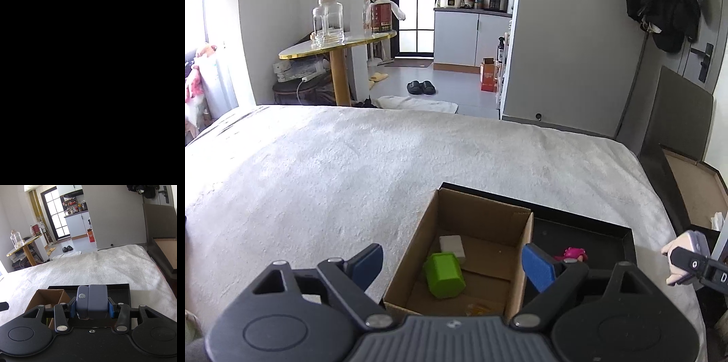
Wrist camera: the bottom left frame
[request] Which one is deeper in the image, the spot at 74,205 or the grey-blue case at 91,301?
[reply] spot at 74,205
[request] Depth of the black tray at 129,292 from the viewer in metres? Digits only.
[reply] 0.37
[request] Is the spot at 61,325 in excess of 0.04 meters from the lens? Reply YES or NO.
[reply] YES.
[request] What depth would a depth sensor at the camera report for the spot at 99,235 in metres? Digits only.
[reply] 1.61
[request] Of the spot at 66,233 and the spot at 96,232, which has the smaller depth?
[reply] spot at 96,232
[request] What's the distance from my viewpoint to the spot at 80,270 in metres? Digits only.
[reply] 0.65
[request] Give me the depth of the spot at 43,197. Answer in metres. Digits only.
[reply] 2.41
